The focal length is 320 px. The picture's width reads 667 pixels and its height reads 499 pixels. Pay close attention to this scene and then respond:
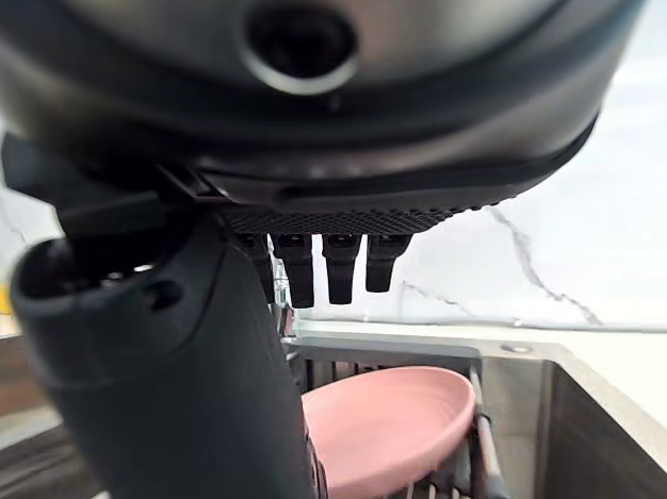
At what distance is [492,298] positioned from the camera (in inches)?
18.05

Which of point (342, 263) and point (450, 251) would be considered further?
point (450, 251)

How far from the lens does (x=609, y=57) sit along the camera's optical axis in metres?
0.05

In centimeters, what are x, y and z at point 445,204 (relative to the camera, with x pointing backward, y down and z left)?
(-7.0, -1.0, -2.4)

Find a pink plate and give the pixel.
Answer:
(389,430)

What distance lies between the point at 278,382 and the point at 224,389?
0.02 meters

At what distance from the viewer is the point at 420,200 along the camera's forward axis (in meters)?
0.07

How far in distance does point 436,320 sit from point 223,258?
18.57 inches

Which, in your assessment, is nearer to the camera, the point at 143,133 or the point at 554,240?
the point at 143,133

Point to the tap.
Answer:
(279, 298)

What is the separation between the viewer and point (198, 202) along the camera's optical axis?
0.204ft

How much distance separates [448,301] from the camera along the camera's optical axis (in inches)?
18.91

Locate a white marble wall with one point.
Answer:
[589, 227]

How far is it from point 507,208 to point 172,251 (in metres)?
0.47

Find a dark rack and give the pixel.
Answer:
(487, 466)

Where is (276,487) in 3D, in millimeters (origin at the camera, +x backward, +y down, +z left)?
(-69, 53, 13)

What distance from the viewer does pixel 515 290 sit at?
447 millimetres

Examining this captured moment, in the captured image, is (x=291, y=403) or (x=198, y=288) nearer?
(x=198, y=288)

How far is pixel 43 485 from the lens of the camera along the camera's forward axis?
0.592 feet

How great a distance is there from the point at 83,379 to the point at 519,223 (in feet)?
1.60

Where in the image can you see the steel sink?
(573, 418)

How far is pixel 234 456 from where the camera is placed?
0.06 meters
